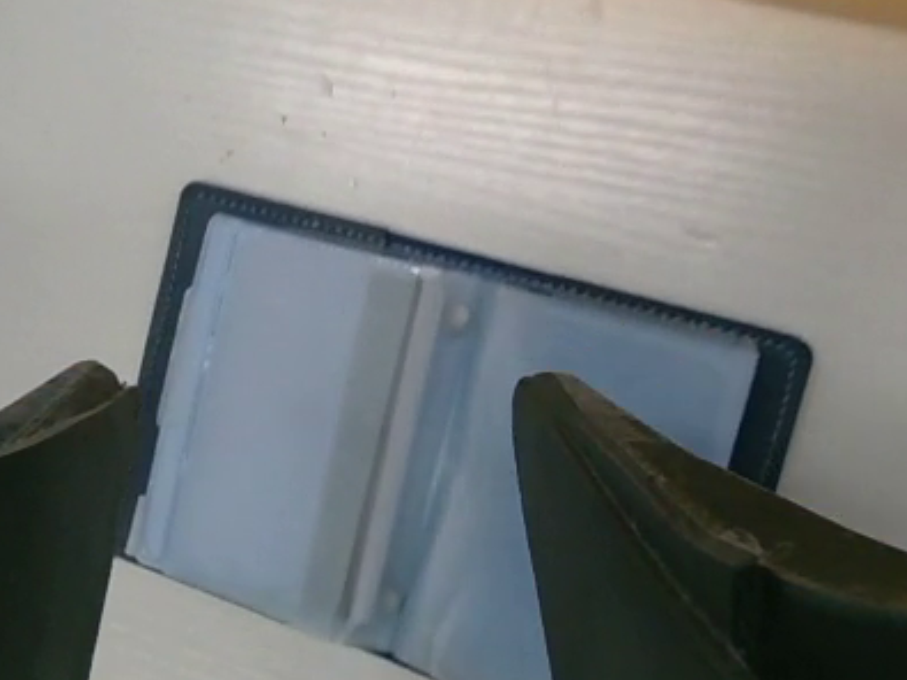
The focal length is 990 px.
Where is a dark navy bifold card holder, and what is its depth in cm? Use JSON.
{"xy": [347, 341], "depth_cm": 24.7}
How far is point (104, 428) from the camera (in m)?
0.135
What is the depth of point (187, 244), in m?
0.266
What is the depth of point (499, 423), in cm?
23.4
